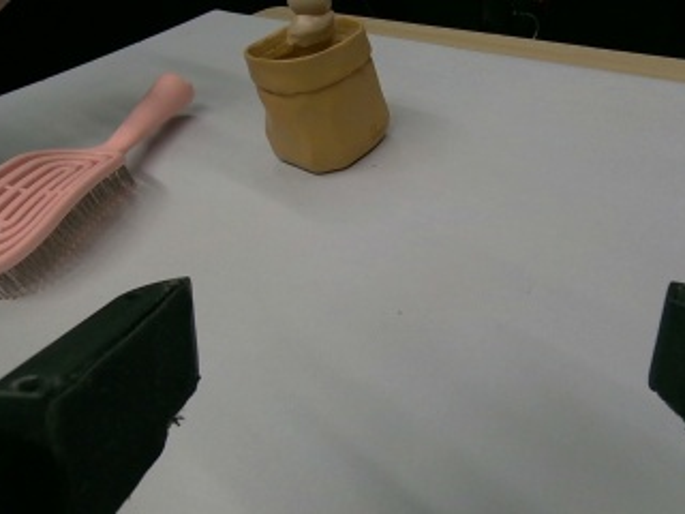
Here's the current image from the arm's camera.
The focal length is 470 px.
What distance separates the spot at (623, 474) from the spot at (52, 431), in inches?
Approx. 6.5 inches

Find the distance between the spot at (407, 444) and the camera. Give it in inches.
Approx. 6.7 inches

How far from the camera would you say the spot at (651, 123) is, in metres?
Approx. 0.291 metres

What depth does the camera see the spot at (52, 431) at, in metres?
Approx. 0.056 metres

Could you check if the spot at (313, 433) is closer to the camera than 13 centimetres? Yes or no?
No

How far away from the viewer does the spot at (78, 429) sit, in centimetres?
Approx. 5.9 centimetres

